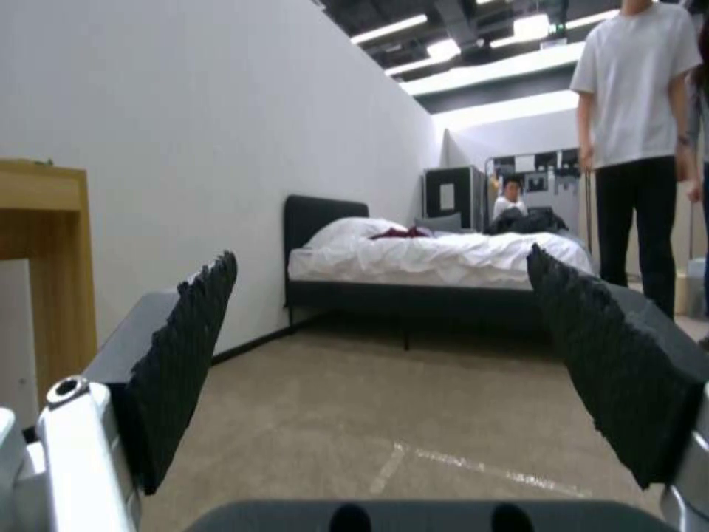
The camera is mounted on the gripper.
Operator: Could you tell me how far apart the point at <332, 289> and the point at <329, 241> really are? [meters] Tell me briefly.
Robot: Looks like 0.35 m.
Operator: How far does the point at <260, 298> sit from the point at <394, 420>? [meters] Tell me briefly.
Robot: Approximately 1.38 m.
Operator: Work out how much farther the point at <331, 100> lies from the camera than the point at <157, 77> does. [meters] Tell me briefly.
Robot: Around 1.55 m, I think.
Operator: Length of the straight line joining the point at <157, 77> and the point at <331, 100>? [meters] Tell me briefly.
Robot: Roughly 1.80 m in a straight line.
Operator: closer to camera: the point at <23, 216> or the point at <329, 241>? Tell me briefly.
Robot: Closer: the point at <23, 216>
